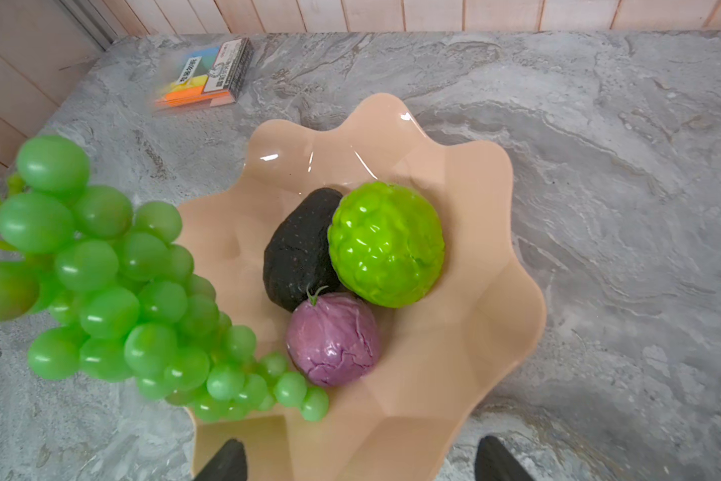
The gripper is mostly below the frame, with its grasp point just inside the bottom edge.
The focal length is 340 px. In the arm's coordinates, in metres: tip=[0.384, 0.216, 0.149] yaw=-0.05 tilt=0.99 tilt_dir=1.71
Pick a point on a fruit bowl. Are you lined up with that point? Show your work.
Fruit bowl: pixel (368, 457)
Spot straight below the gripper: (406, 461)
Error right in the picture ~ -0.020 m
Error up in the picture ~ 0.002 m
Picture right, in the arm's axes = (cos(yaw), sin(yaw)) = (cos(-0.05), sin(-0.05)) = (0.999, -0.050)
Picture up, in the arm's axes = (-sin(yaw), cos(yaw)) = (0.050, 0.999)
Move = error right * picture right + error up * picture up = -0.020 * (0.999, -0.050) + 0.002 * (0.050, 0.999) = (-0.020, 0.003) m
New position = tip + move = (0.384, 0.216) + (-0.020, 0.003) = (0.364, 0.219) m
Distance to move = sqrt((-0.020)**2 + 0.003**2) = 0.02022 m
Lined up (within 0.02 m)? 0.02022 >= 0.02, so no
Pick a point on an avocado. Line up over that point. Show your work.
Avocado: pixel (297, 266)
Spot straight below the gripper: (406, 461)
Error right in the picture ~ -0.066 m
Error up in the picture ~ 0.108 m
Picture right, in the arm's axes = (cos(yaw), sin(yaw)) = (cos(-0.05), sin(-0.05)) = (0.999, -0.050)
Picture up, in the arm's axes = (-sin(yaw), cos(yaw)) = (0.050, 0.999)
Move = error right * picture right + error up * picture up = -0.066 * (0.999, -0.050) + 0.108 * (0.050, 0.999) = (-0.061, 0.111) m
New position = tip + move = (0.384, 0.216) + (-0.061, 0.111) = (0.323, 0.327) m
Distance to move = sqrt((-0.061)**2 + 0.111**2) = 0.127 m
Lined up before the move (within 0.02 m)? 0.127 >= 0.02, so no
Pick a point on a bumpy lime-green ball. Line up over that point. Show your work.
Bumpy lime-green ball: pixel (385, 235)
Spot straight below the gripper: (406, 461)
Error right in the picture ~ -0.002 m
Error up in the picture ~ 0.105 m
Picture right, in the arm's axes = (cos(yaw), sin(yaw)) = (cos(-0.05), sin(-0.05)) = (0.999, -0.050)
Picture up, in the arm's axes = (-sin(yaw), cos(yaw)) = (0.050, 0.999)
Move = error right * picture right + error up * picture up = -0.002 * (0.999, -0.050) + 0.105 * (0.050, 0.999) = (0.003, 0.105) m
New position = tip + move = (0.384, 0.216) + (0.003, 0.105) = (0.387, 0.321) m
Distance to move = sqrt(0.003**2 + 0.105**2) = 0.105 m
Lined up before the move (within 0.02 m)? 0.105 >= 0.02, so no
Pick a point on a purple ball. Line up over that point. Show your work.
Purple ball: pixel (331, 331)
Spot straight below the gripper: (406, 461)
Error right in the picture ~ -0.039 m
Error up in the picture ~ 0.061 m
Picture right, in the arm's axes = (cos(yaw), sin(yaw)) = (cos(-0.05), sin(-0.05)) = (0.999, -0.050)
Picture up, in the arm's axes = (-sin(yaw), cos(yaw)) = (0.050, 0.999)
Move = error right * picture right + error up * picture up = -0.039 * (0.999, -0.050) + 0.061 * (0.050, 0.999) = (-0.036, 0.063) m
New position = tip + move = (0.384, 0.216) + (-0.036, 0.063) = (0.348, 0.279) m
Distance to move = sqrt((-0.036)**2 + 0.063**2) = 0.073 m
Lined up before the move (within 0.02 m)? 0.073 >= 0.02, so no
